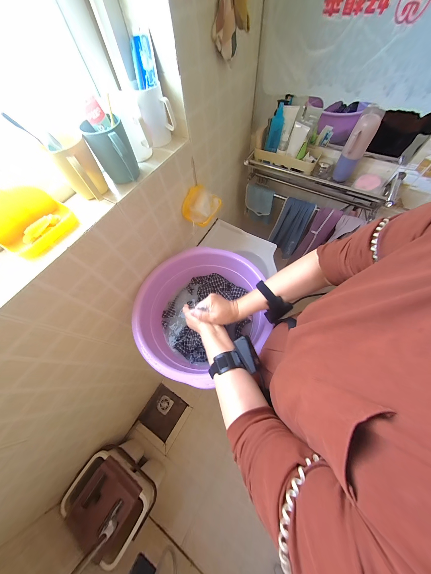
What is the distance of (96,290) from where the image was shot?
470mm

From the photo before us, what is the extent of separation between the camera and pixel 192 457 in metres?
1.124

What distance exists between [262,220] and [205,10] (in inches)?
27.20

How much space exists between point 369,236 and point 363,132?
541 millimetres

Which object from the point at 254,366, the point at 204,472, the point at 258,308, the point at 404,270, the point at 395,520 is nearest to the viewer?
the point at 395,520

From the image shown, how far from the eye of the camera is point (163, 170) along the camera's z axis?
0.482m

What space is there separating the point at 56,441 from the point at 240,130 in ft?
4.128

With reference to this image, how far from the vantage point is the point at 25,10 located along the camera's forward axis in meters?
0.328

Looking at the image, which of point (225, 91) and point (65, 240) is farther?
point (225, 91)

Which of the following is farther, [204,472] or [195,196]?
[204,472]

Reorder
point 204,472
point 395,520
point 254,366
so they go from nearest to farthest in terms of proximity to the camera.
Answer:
point 395,520
point 254,366
point 204,472

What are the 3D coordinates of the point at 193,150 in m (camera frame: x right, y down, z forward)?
(-0.066, -0.411, 0.546)

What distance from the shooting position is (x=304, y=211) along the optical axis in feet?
2.690

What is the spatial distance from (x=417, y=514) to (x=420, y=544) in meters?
0.013

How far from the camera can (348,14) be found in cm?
46.2

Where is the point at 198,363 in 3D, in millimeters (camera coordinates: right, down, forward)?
(-55, 249, 592)

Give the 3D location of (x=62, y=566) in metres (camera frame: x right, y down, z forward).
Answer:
(-0.549, 1.001, 0.652)

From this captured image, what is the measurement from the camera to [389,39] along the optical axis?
18.06 inches

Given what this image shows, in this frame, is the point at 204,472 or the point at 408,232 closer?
the point at 408,232

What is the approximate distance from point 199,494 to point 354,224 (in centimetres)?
162.3

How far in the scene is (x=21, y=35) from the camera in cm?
34.3

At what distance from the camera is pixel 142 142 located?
44.8cm

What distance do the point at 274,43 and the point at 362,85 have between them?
0.294 metres
